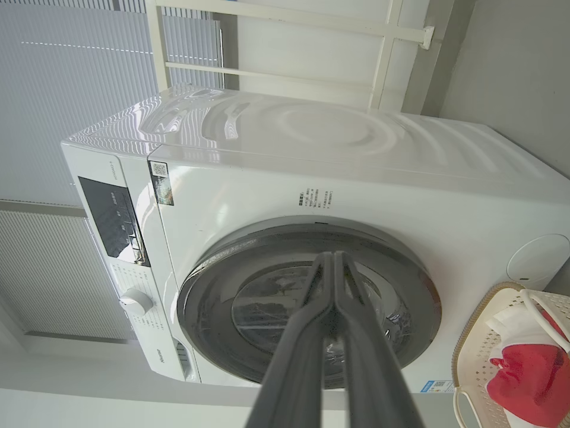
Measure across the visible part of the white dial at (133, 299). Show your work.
Actual size ≈ 5.5 cm
Edges: (125, 291), (146, 312)
Size in the image = √((146 − 125)² + (312 − 291)²) = 30 px
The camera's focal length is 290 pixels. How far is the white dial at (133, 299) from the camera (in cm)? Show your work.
Depth = focal length × actual size ÷ size in the image = 290 × 5.5 ÷ 30 = 53.2 cm
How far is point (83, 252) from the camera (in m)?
1.700
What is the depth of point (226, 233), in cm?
46.0
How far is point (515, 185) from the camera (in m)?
0.448
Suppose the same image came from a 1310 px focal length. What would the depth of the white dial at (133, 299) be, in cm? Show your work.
Depth = focal length × actual size ÷ size in the image = 1310 × 5.5 ÷ 30 = 240.2 cm
